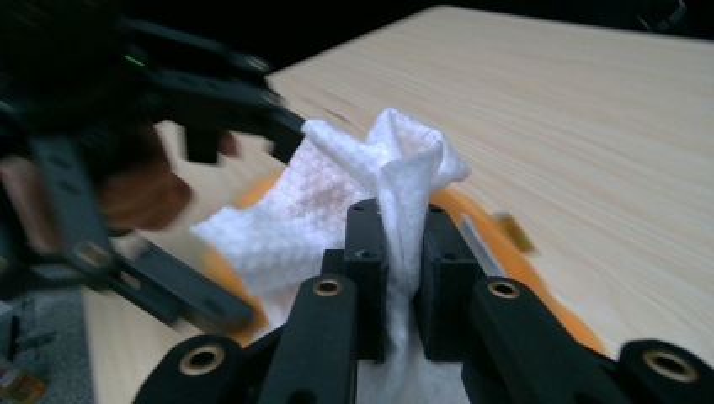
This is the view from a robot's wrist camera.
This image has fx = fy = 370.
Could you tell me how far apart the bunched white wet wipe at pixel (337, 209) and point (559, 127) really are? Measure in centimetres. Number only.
27.4

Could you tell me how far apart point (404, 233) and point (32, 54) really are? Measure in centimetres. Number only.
13.5

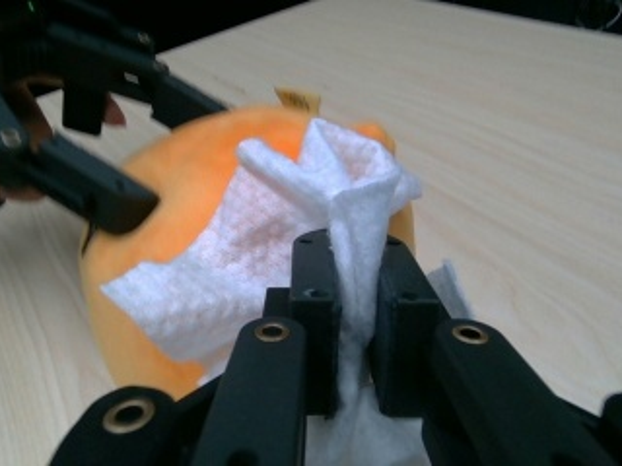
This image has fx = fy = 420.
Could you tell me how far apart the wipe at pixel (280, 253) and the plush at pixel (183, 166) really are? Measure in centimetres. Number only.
5.4

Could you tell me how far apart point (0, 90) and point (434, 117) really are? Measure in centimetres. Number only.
28.1

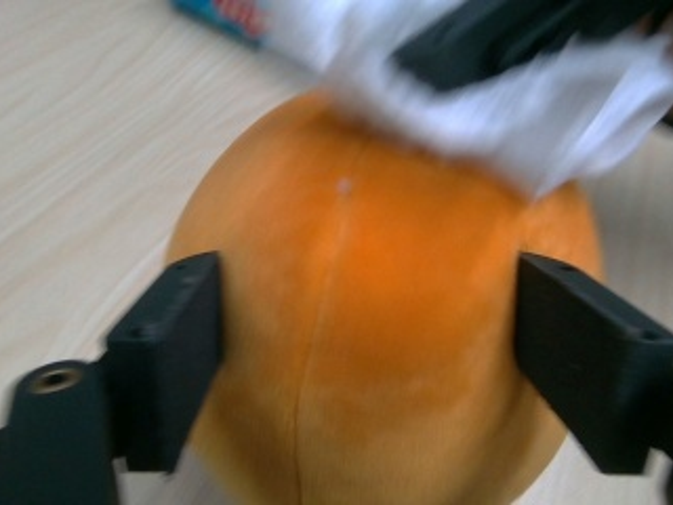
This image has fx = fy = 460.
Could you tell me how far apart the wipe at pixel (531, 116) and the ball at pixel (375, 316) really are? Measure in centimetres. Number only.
5.6

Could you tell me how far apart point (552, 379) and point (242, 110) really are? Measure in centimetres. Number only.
23.9

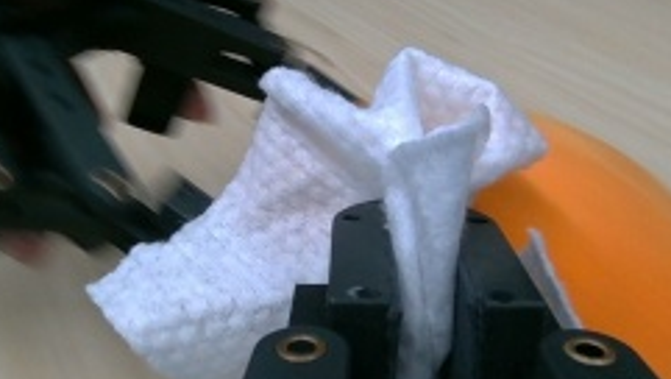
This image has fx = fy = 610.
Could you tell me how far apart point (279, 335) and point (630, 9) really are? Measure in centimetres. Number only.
43.4

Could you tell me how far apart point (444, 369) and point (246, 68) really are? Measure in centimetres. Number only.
12.2

